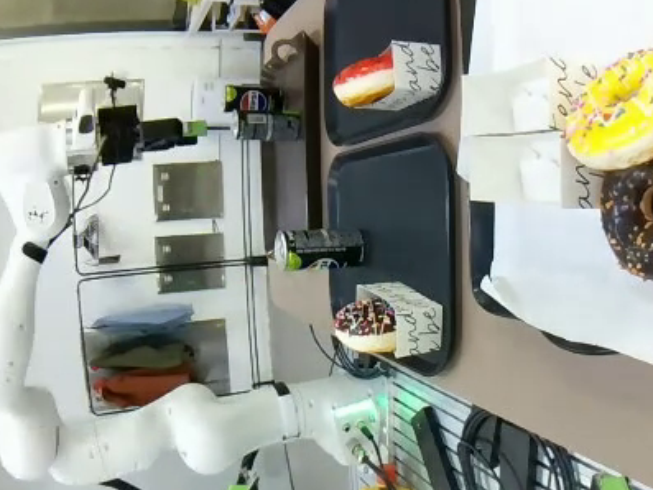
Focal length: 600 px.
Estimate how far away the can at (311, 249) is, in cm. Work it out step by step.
True span ≈ 11.8 cm
Opposite edges: (275, 251), (364, 247)
Apparent span = sqrt((364 - 275)^2 + (251 - 247)^2) = 89 px
Distance = focal length * true span / apparent span = 600 * 11.8 / 89 = 79.6 cm
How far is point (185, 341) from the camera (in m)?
4.447
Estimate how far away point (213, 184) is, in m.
4.309
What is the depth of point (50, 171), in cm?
72.7
